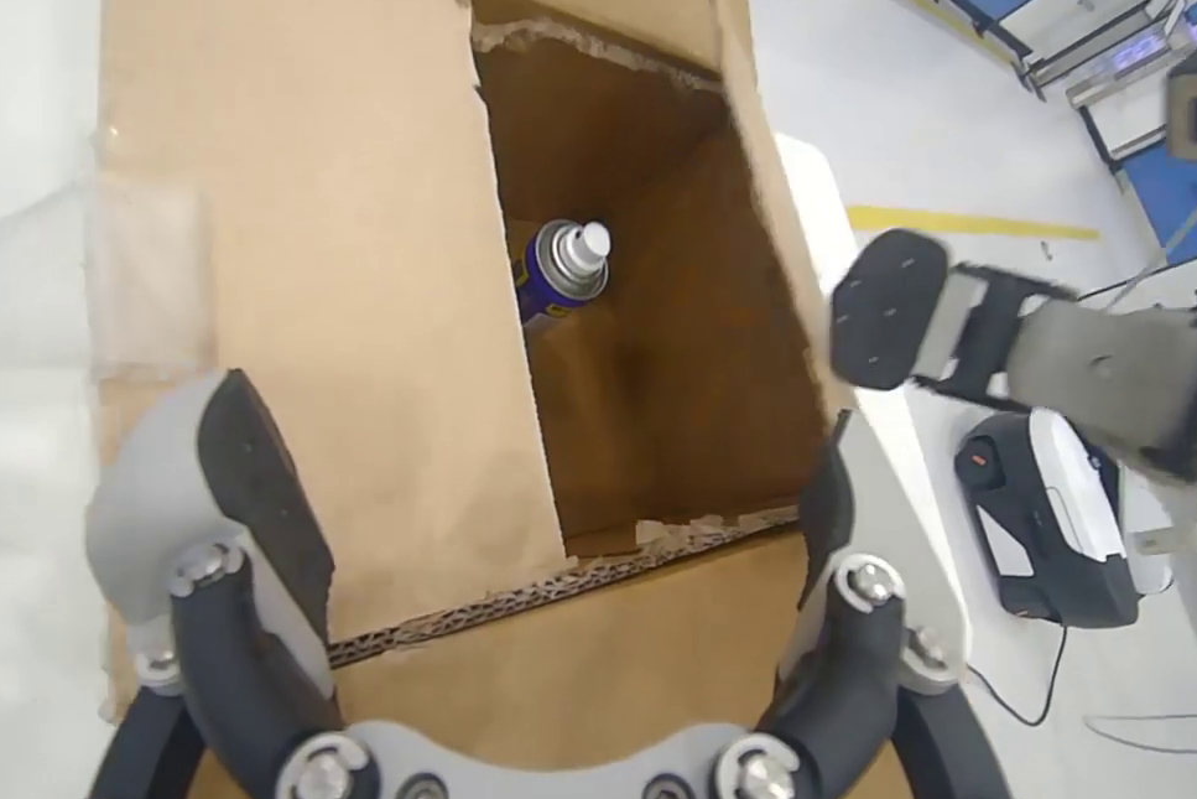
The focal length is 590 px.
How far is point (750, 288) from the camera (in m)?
0.343
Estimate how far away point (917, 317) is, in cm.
21.4
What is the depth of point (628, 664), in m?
0.183
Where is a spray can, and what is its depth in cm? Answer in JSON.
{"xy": [568, 265], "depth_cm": 36.3}
